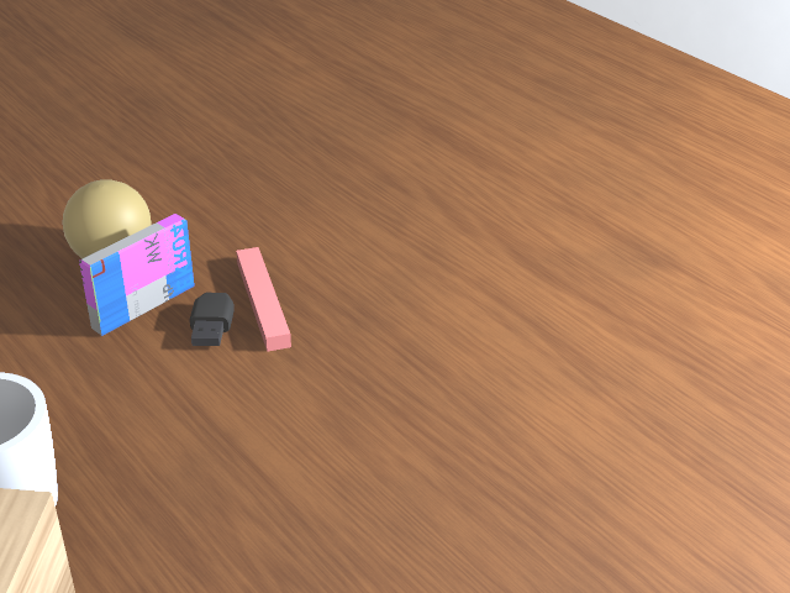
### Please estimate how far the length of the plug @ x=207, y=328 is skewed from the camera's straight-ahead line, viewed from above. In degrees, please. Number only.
1

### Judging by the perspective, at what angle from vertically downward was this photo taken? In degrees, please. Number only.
53

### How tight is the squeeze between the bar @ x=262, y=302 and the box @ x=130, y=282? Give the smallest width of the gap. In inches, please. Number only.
1

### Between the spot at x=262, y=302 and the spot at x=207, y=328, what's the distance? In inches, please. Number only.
1

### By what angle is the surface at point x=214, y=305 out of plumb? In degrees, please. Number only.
90

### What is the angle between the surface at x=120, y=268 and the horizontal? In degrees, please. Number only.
90

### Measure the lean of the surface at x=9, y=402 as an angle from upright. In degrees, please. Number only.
2

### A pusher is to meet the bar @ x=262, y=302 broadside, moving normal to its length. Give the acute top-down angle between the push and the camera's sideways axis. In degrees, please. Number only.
17

